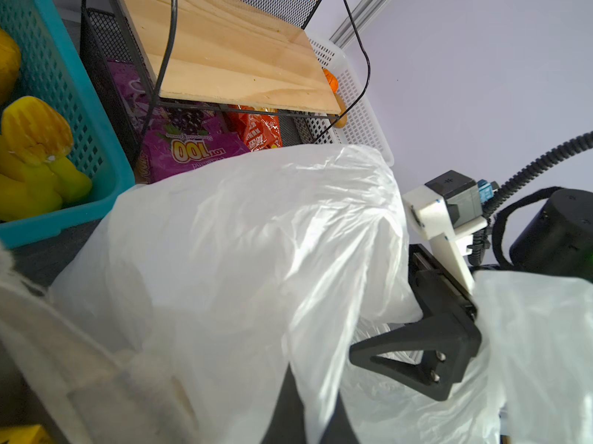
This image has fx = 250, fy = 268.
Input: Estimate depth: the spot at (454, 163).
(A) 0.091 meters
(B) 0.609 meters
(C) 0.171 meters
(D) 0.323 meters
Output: (B)
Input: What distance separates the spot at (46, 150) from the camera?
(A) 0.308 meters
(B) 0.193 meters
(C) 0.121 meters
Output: (B)
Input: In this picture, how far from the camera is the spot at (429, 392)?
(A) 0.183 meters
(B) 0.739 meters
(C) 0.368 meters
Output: (A)
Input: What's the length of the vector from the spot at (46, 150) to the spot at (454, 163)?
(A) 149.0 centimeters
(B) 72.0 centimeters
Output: (B)
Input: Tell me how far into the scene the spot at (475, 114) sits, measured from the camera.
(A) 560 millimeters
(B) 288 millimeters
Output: (A)
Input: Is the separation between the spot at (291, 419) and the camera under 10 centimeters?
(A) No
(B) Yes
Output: (B)
